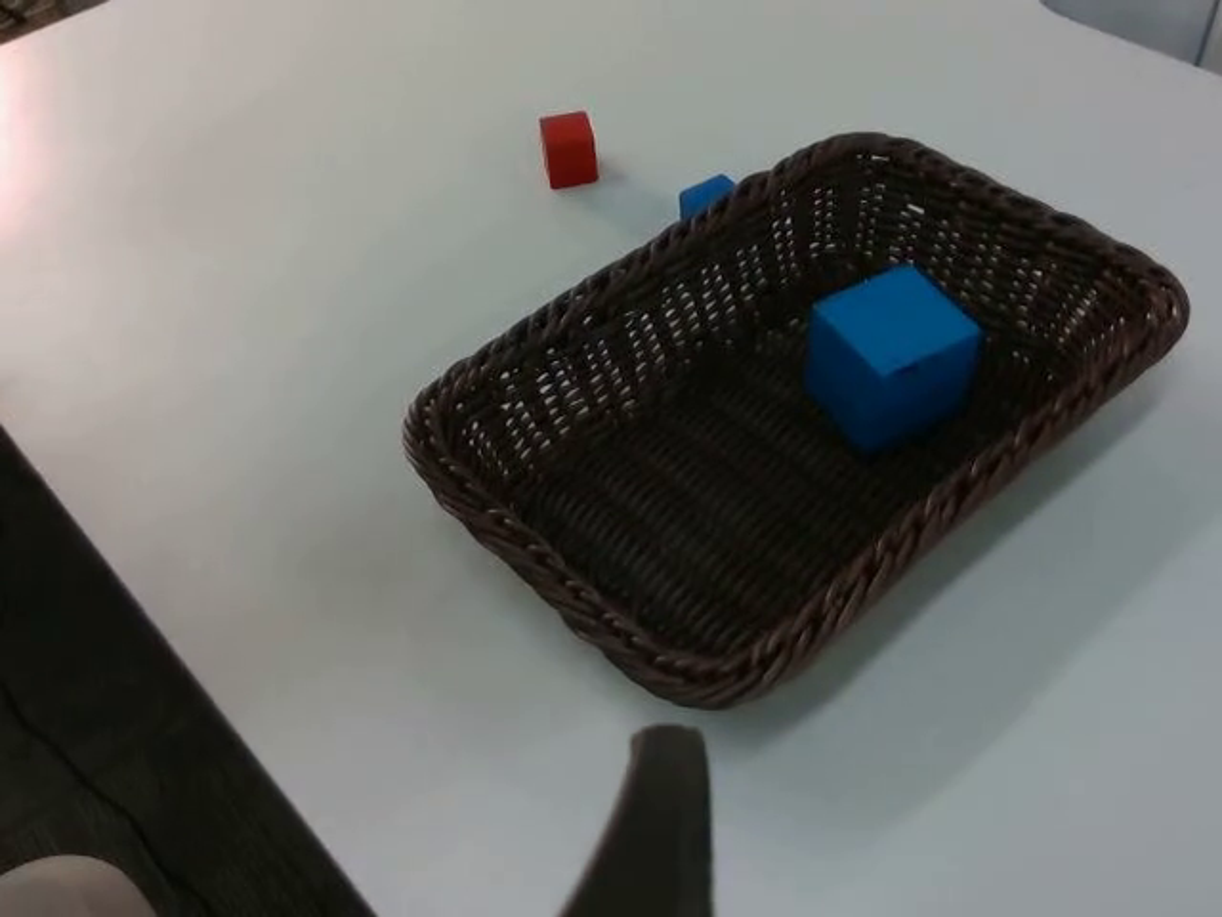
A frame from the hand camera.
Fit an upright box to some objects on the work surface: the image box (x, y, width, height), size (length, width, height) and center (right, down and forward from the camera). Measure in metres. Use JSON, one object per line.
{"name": "small blue block", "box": [806, 266, 175, 187], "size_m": [0.052, 0.050, 0.069], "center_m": [0.119, -0.033, 0.510]}

